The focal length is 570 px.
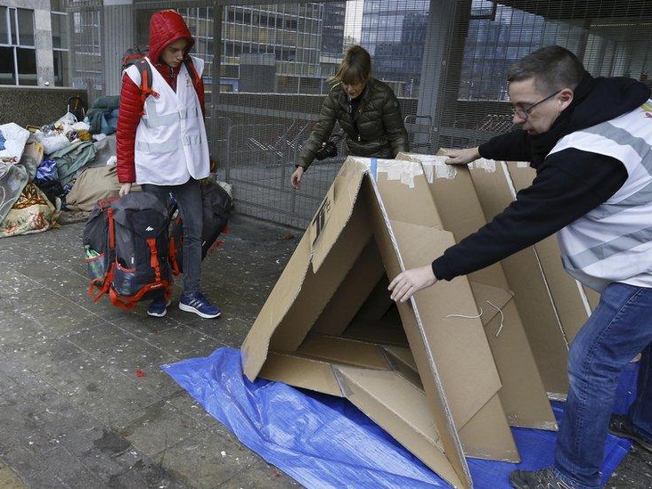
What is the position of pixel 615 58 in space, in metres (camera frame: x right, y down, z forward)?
(1.95, -1.26, 4.02)

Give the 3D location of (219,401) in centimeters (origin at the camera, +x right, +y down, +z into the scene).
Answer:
(-52, 76, 275)

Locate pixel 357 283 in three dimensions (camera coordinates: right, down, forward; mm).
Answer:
(162, 205, 3013)

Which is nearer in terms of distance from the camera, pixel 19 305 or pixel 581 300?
pixel 581 300

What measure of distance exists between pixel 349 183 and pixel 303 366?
1013 mm

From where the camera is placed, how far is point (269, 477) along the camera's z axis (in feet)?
7.57

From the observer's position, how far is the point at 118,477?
86.9 inches

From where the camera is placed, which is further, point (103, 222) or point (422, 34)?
point (422, 34)

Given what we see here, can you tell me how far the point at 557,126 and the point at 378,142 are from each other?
6.58 feet

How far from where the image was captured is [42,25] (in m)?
14.5

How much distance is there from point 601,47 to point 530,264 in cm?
200

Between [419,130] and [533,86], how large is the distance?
2.90 meters

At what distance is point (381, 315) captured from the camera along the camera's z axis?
341 cm

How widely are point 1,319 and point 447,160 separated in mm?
2876

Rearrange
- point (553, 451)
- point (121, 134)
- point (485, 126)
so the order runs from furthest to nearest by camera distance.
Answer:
1. point (485, 126)
2. point (121, 134)
3. point (553, 451)

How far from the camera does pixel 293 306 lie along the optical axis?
8.91ft

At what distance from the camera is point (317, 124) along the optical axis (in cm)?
404

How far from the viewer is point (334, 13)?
5.36 metres

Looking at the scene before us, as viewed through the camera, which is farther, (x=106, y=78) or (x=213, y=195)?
(x=106, y=78)

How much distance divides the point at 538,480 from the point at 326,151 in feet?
8.30

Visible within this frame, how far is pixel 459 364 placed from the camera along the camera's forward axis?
7.94 feet

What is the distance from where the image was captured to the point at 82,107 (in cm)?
792

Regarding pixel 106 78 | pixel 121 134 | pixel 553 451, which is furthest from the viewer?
pixel 106 78
